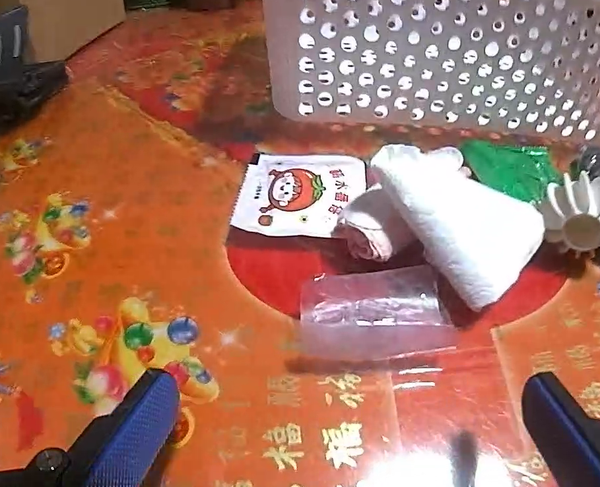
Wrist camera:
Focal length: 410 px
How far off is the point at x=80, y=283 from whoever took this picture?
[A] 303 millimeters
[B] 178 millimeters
[B] 178 millimeters
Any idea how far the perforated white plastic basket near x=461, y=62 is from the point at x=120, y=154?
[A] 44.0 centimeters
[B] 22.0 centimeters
[B] 22.0 centimeters
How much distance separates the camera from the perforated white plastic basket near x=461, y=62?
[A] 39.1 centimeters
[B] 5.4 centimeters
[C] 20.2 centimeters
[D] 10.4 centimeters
[C] 20.2 centimeters
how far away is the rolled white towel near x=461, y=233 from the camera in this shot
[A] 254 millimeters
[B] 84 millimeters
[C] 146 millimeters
[C] 146 millimeters
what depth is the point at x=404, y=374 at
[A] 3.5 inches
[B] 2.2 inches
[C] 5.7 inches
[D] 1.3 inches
[C] 5.7 inches
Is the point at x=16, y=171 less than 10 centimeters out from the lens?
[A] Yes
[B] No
[B] No
